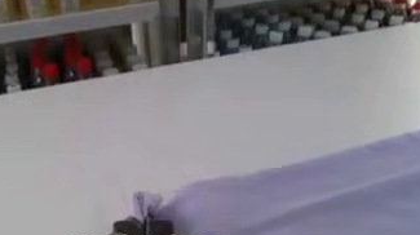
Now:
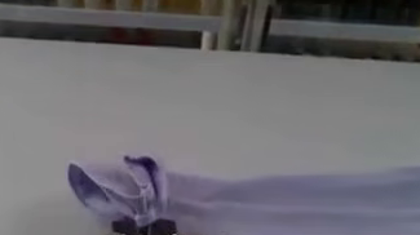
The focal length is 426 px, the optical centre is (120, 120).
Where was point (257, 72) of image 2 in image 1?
[269, 86]
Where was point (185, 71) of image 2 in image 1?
[173, 110]
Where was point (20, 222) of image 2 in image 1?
out of view
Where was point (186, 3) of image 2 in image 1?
out of view
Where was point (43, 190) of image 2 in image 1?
out of view
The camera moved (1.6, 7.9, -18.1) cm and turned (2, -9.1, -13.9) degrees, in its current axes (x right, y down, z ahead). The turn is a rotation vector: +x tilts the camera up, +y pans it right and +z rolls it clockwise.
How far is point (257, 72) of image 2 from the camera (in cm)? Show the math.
Match in image 1: (269, 86)
Lens distortion: small
Without the rotation = (269, 86) rotated by (-2, 9.1, 13.9) degrees = (352, 147)
Disparity in x = 352 - 257 = 95 px
Pixels from centre = 352 - 120 = 232 px
Depth = (focal length * move right - pixels from centre * move ahead) / disparity = (426 * 1.6 - 232 * (-18.1)) / 95 = (681.6 - (-4199.2)) / 95 = 4880.8 / 95 = 51.4 cm
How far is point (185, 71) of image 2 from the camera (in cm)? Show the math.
Match in image 1: (173, 110)
Lens distortion: small
Without the rotation = (173, 110) rotated by (-2, 9.1, 13.9) degrees = (242, 147)
Disparity in y = 147 - 71 = 76 px
Pixels from centre = 147 - 120 = 27 px
Depth = (focal length * move down - pixels from centre * move ahead) / disparity = (426 * 7.9 - 27 * (-18.1)) / 76 = (3365.4 - (-488.7)) / 76 = 3854.1 / 76 = 50.7 cm
